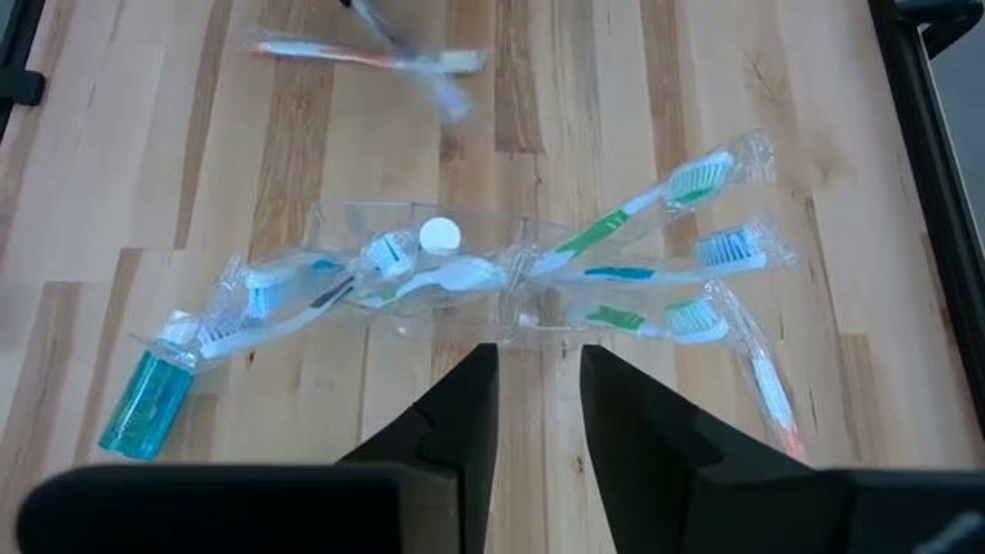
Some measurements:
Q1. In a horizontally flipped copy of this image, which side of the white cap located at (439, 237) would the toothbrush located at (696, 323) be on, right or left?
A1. left

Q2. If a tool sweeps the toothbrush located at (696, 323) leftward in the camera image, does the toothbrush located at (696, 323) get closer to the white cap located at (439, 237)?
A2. yes

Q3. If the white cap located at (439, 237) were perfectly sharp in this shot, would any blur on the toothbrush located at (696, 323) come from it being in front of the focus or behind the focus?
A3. in front of the focus

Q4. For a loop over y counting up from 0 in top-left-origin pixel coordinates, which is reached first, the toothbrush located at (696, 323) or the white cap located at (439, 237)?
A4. the white cap

